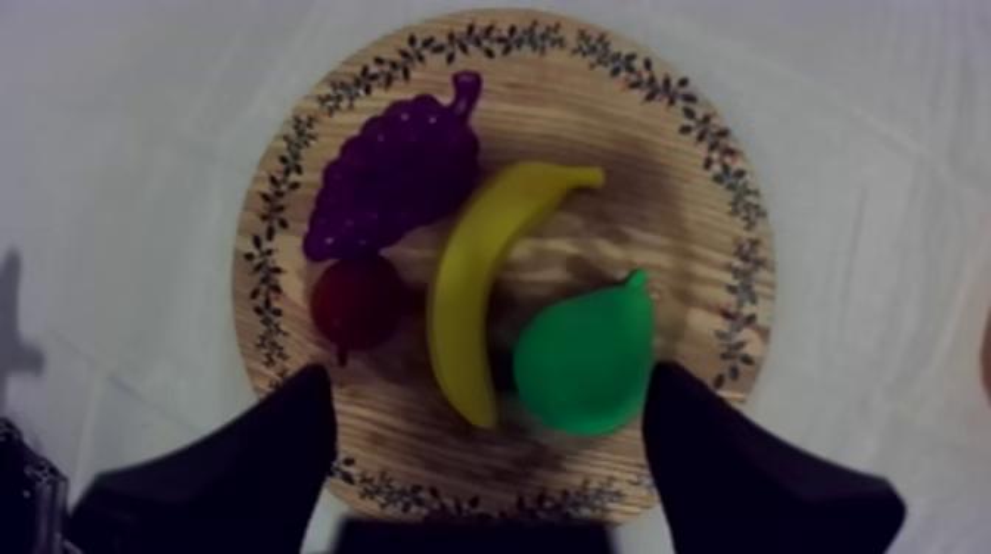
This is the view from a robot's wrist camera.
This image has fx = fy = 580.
How far is the small red fruit from where the picture was taken, in m?
Answer:
approximately 0.279 m
I'm about to grab the small red fruit. How wide is it, in m?
Answer:
approximately 0.052 m
I'd like the distance from the camera to the wooden board. I need it in m.
Answer:
approximately 0.295 m
